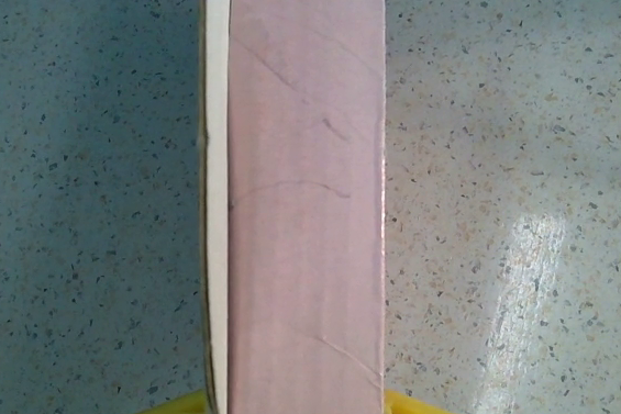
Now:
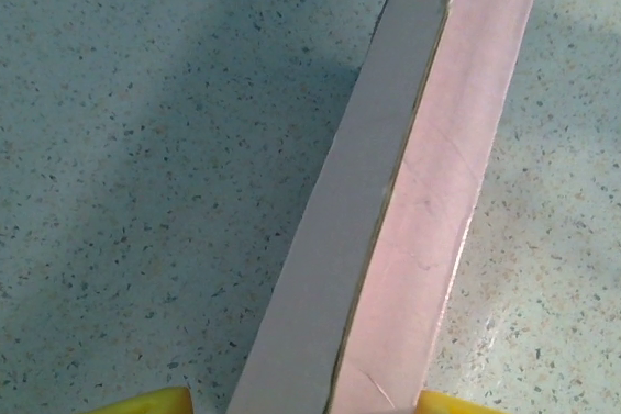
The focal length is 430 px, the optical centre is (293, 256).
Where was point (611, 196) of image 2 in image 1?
[589, 86]
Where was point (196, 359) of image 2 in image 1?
[174, 378]
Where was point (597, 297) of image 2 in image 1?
[593, 205]
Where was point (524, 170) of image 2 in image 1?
[481, 86]
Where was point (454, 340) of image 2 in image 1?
[439, 294]
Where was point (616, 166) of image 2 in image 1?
[588, 50]
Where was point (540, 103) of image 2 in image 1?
[484, 4]
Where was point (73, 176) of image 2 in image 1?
[10, 226]
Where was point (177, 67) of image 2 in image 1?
[84, 83]
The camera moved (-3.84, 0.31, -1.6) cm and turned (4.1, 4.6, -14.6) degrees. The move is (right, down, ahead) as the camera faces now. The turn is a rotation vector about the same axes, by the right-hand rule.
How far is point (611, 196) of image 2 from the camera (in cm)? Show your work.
In image 1: (589, 86)
Lens distortion: small
Without the rotation = (589, 86) rotated by (-4.1, -4.6, 14.6) degrees = (563, 198)
Disparity in x = 563 - 611 = -48 px
Pixels from centre = 563 - 293 = 270 px
Depth = (focal length * move right - pixels from centre * move ahead) / disparity = (430 * (-3.84) - 270 * (-1.6)) / (-48) = (-1651.2 - (-432)) / (-48) = -1219.2 / (-48) = 25.4 cm
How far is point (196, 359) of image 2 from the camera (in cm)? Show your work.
In image 1: (174, 378)
Lens distortion: small
Without the rotation = (174, 378) rotated by (-4.1, -4.6, 14.6) degrees = (101, 375)
Disparity in x = 101 - 196 = -95 px
Pixels from centre = 101 - 293 = -192 px
Depth = (focal length * move right - pixels from centre * move ahead) / disparity = (430 * (-3.84) - (-192) * (-1.6)) / (-95) = (-1651.2 - 307.2) / (-95) = -1958.4 / (-95) = 20.6 cm
